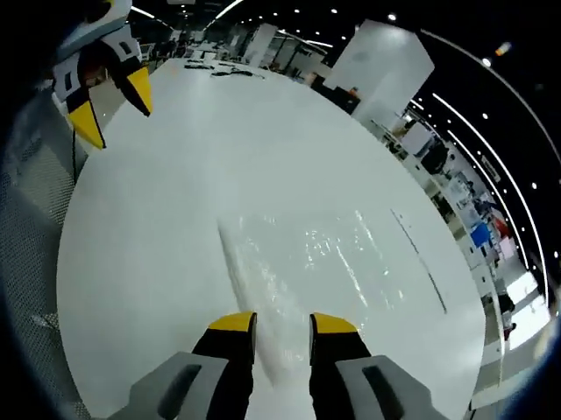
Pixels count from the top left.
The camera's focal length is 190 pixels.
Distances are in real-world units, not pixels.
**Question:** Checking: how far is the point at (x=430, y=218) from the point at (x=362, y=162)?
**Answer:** My estimate is 15.2 inches.

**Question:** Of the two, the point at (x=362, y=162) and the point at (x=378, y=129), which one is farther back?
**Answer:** My answer is the point at (x=378, y=129).

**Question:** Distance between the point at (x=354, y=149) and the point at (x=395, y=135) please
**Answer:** Just about 92.4 inches.

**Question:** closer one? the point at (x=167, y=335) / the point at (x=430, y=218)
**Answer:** It's the point at (x=167, y=335).

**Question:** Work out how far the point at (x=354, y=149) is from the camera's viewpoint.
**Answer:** It's roughly 21.5 inches from the lens.

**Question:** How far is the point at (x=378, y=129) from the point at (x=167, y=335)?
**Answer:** It's about 136.7 inches.

